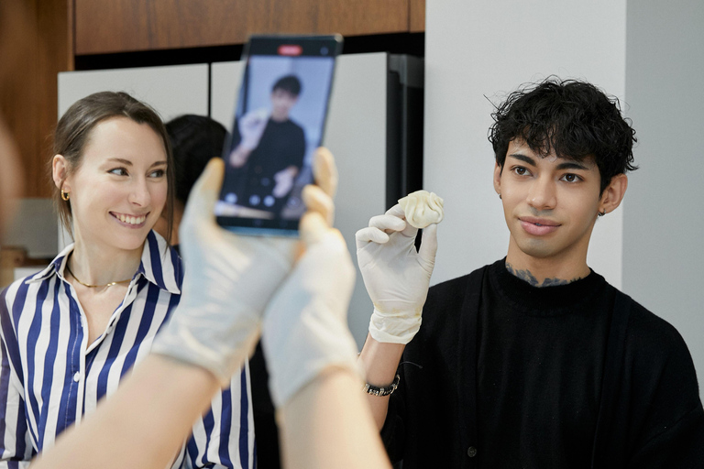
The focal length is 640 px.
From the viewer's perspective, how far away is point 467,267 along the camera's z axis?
187 centimetres

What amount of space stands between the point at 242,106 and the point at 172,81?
1.67 m

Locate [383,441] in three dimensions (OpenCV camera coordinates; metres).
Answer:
(0.06, 0.40, 1.24)

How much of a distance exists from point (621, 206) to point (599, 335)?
21.1 inches

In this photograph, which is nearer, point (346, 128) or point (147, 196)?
point (147, 196)

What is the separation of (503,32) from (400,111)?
1.20ft

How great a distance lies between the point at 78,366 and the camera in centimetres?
125

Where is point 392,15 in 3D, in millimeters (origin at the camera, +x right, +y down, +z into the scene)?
(124, -666, 1956)

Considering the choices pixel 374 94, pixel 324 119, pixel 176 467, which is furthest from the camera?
pixel 374 94

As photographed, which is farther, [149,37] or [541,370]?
[149,37]

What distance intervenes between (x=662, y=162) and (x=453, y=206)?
0.57 meters

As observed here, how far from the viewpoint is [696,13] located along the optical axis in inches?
67.4

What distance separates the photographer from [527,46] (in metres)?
1.80

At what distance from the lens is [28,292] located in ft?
4.47

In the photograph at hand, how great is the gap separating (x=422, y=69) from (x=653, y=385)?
1185mm

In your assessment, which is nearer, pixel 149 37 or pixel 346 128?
pixel 346 128

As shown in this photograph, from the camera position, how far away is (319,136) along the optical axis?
0.51 m

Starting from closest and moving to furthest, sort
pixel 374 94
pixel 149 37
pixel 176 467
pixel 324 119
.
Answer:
pixel 324 119
pixel 176 467
pixel 374 94
pixel 149 37

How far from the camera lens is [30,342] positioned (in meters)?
1.29

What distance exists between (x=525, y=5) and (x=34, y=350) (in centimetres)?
151

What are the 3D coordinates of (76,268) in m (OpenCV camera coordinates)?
(-0.60, 0.08, 1.41)

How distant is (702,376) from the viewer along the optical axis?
174 cm

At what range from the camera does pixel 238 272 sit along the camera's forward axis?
20.6 inches
